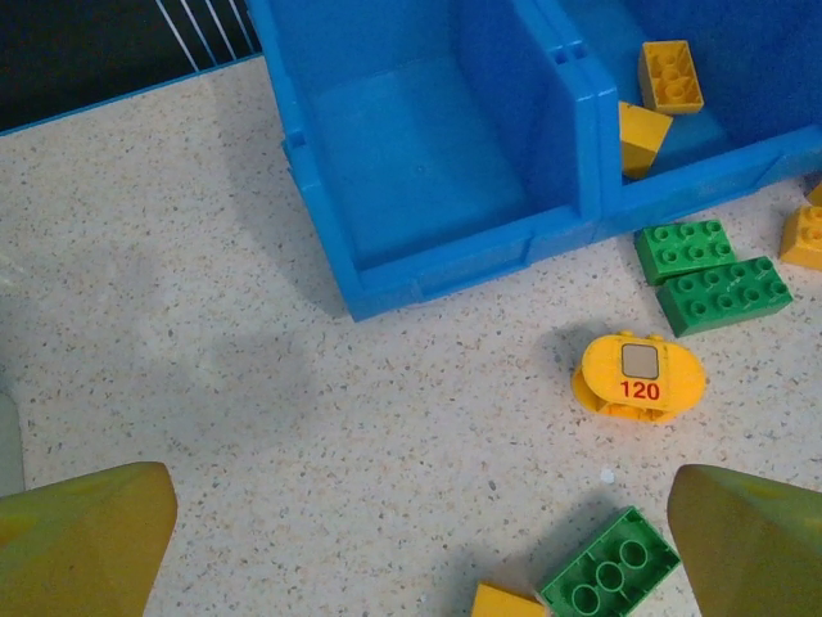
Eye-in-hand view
(1) Give me the in-plane correction for aiming the gripper at the yellow brick near (x=644, y=127). Give it in centimeters.
Solution: 14.7 centimeters to the right; 3.0 centimeters up.
(2) How big is the sideways gap from the hand to the green brick near (x=721, y=296), and which way, in centimeters?
Solution: 17.5 centimeters to the right.
(3) From this vantage point, how far off is the green lego near (x=677, y=250), in centimeters?
Solution: 30.7 centimeters.
